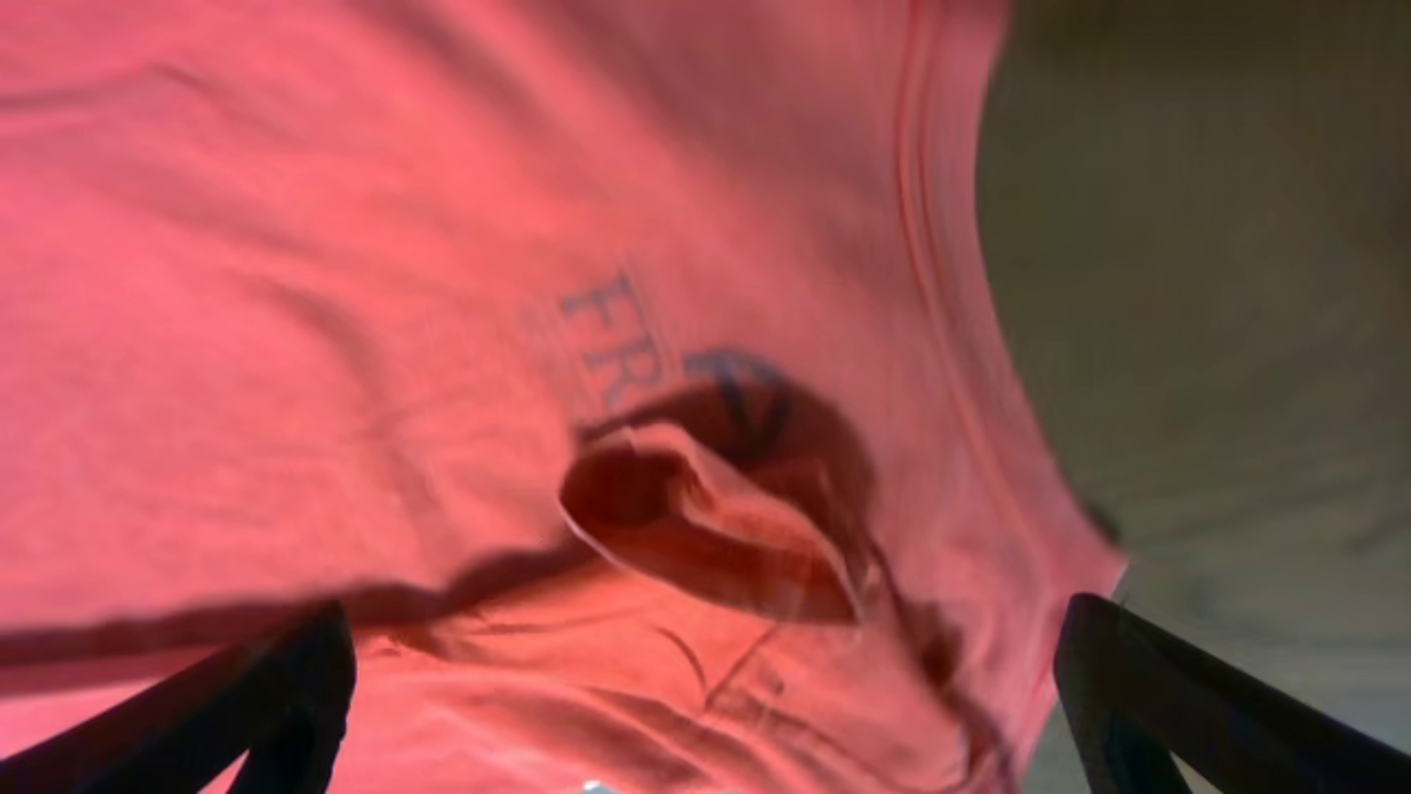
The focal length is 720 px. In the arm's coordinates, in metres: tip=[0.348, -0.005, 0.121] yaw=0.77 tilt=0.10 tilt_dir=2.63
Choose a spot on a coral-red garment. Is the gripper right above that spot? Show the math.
Coral-red garment: at (501, 349)
Where the gripper would land: (714, 365)
Error right in the picture ≈ -0.067 m
Error up in the picture ≈ 0.004 m
Picture right, in the arm's axes = (cos(yaw), sin(yaw)) = (cos(0.77), sin(0.77)) = (0.718, 0.696)
Picture up, in the arm's axes = (-sin(yaw), cos(yaw)) = (-0.696, 0.718)
Move = error right * picture right + error up * picture up = -0.067 * (0.718, 0.696) + 0.004 * (-0.696, 0.718) = (-0.051, -0.044) m
New position = tip + move = (0.348, -0.005) + (-0.051, -0.044) = (0.297, -0.049) m
Distance to move = sqrt((-0.051)^2 + (-0.044)^2) = 0.067 m
Lined up (within 0.02 m)? 0.067 >= 0.02, so no
